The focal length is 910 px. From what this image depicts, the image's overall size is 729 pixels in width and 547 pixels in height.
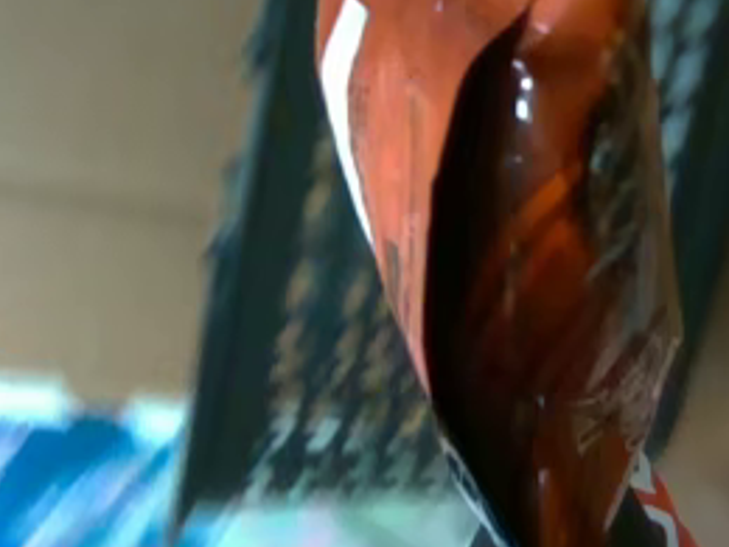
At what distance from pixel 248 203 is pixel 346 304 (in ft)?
0.236

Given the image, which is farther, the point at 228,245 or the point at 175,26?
the point at 175,26

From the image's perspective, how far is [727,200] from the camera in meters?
0.494

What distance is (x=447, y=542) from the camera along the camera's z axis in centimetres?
105.3

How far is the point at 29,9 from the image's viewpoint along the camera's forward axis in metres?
0.833

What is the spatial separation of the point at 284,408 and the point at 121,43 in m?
0.486

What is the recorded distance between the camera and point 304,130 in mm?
435

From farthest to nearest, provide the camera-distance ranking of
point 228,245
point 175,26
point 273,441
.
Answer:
point 175,26, point 273,441, point 228,245

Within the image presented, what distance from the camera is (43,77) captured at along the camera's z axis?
852 millimetres

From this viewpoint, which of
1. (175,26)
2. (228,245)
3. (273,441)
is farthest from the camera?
(175,26)

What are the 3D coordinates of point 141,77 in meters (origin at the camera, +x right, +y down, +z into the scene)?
(-0.193, -0.177, 0.858)

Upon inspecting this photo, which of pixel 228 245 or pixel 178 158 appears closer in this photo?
pixel 228 245

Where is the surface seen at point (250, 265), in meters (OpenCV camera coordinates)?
(-0.051, -0.005, 0.451)

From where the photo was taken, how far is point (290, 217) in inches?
17.64

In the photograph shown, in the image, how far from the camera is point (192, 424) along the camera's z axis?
0.471 meters

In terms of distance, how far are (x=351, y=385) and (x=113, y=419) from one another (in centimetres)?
54.6

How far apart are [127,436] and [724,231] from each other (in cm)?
67.2

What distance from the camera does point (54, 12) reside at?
834 millimetres

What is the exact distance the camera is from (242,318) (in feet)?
1.509

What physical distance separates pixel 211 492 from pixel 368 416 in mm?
85

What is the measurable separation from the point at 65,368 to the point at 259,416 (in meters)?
0.519

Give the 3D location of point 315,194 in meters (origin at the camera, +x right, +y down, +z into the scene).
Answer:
(-0.021, -0.038, 0.447)

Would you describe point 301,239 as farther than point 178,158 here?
No
